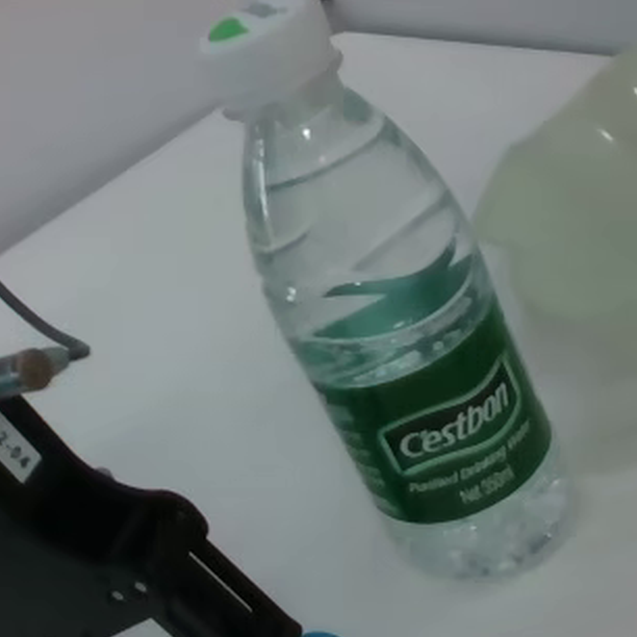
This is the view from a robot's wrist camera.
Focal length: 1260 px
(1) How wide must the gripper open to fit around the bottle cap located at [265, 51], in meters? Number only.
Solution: 0.031
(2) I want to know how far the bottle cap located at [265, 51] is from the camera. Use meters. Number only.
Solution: 0.303
